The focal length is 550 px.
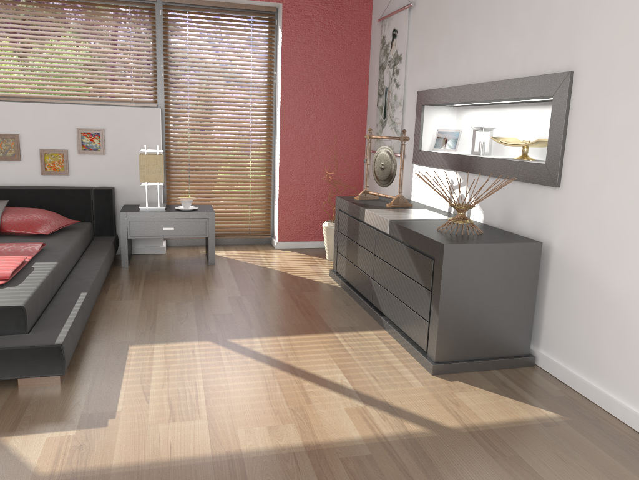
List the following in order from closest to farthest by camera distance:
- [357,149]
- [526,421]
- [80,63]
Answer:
[526,421] < [80,63] < [357,149]

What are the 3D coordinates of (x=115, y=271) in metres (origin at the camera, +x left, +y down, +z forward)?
(1.50, 0.23, 4.08)

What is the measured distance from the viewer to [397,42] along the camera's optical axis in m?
4.26

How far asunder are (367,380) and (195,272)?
6.77 ft

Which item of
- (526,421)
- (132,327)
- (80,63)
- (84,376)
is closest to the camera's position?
(526,421)

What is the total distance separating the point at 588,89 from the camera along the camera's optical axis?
2.35m

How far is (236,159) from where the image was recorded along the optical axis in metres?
5.04

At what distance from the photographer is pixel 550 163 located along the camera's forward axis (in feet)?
8.41

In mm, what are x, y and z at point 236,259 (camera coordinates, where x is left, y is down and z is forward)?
(684, 163, 4579)

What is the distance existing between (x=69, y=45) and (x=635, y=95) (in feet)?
13.5

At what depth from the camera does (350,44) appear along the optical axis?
4849 millimetres

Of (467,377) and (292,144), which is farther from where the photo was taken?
(292,144)

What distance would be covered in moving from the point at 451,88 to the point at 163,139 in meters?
2.57

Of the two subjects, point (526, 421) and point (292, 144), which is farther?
point (292, 144)

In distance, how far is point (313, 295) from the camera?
368 cm

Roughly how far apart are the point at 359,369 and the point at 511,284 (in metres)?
0.81

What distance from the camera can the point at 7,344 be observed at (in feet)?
7.33

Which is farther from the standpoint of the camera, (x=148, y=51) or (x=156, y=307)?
(x=148, y=51)

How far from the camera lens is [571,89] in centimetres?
244

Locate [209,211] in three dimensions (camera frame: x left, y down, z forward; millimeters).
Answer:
(857, -221, 4308)

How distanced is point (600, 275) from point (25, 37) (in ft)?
14.5

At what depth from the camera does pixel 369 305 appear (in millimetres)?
3348

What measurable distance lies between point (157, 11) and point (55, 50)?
2.90 feet
